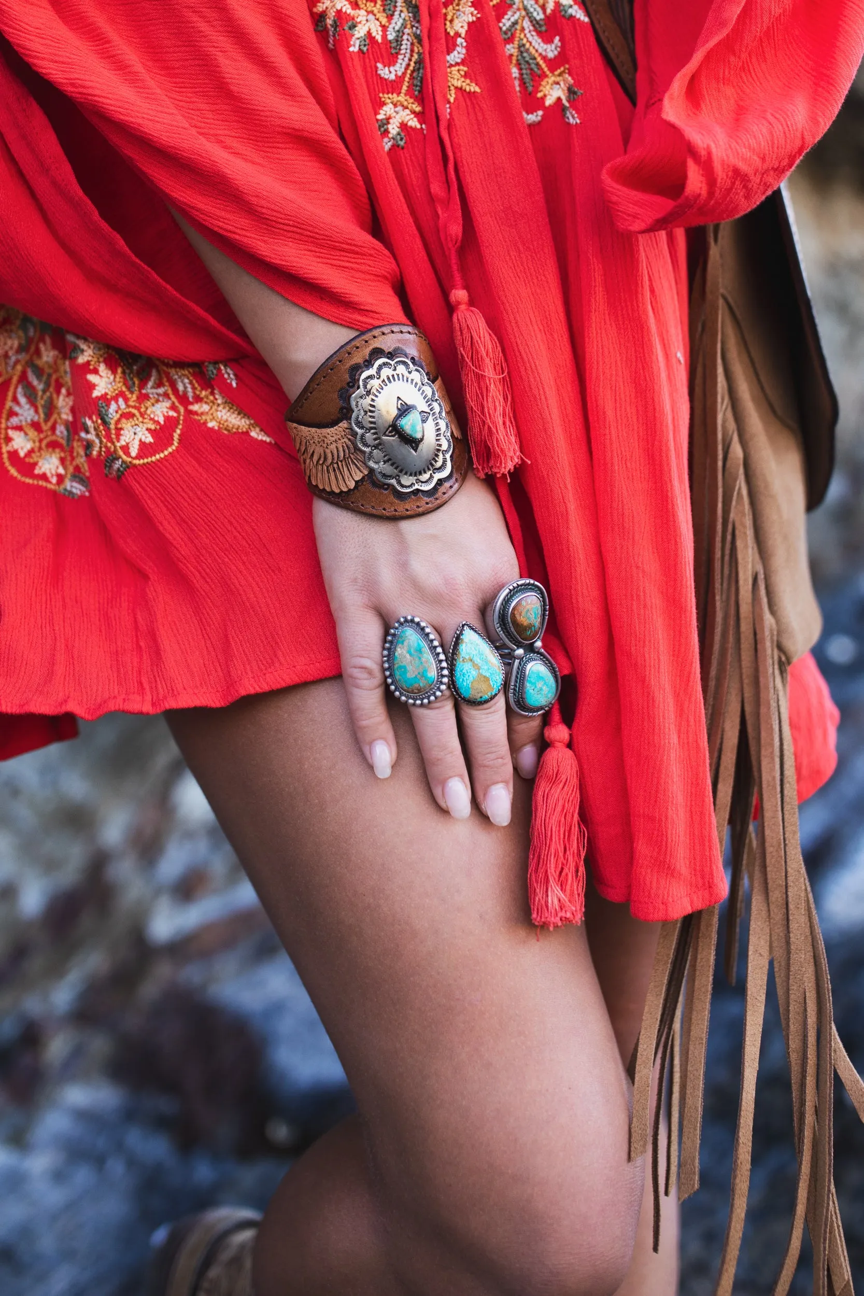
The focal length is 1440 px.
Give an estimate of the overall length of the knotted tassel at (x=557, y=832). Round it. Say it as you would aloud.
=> Ten centimetres.
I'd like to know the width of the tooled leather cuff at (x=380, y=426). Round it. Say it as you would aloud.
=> Eight centimetres.
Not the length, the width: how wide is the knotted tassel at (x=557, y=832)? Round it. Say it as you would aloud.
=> Two centimetres.
